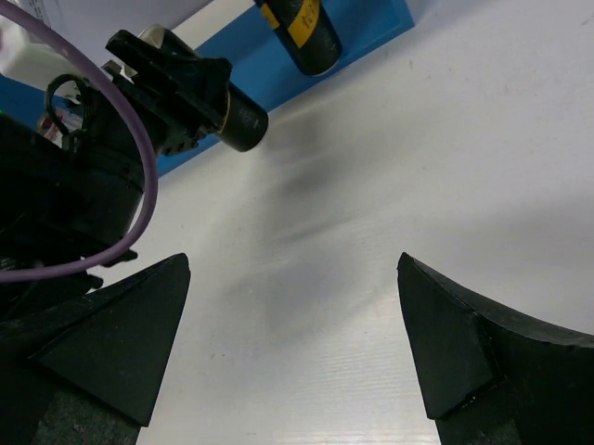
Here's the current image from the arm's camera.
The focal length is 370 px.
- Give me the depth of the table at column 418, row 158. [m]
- Approx. 0.345 m.
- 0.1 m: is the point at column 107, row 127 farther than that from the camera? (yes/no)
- Yes.
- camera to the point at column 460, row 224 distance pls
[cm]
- Approx. 30.7 cm.
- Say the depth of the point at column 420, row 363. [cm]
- Approx. 11.9 cm.
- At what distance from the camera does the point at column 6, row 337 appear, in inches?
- Approx. 2.6 in.
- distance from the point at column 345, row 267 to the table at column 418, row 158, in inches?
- Approx. 4.9 in.
